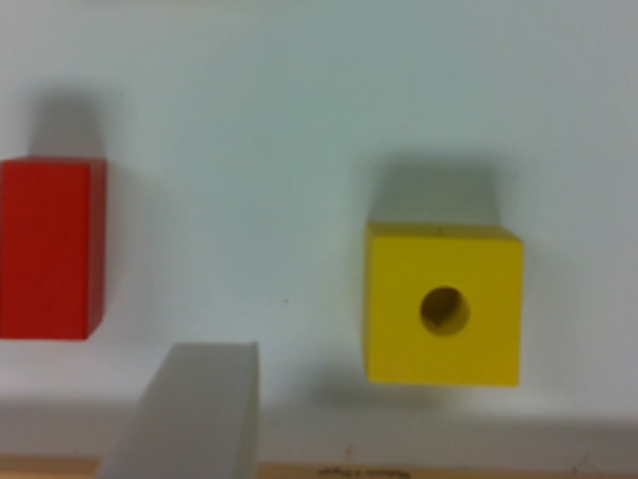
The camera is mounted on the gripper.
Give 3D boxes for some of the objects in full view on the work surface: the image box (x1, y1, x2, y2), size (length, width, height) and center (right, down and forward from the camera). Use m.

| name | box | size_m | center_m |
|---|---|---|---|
| yellow cube | [365, 222, 524, 385] | [0.047, 0.047, 0.035] | [0.038, 0.018, 0.292] |

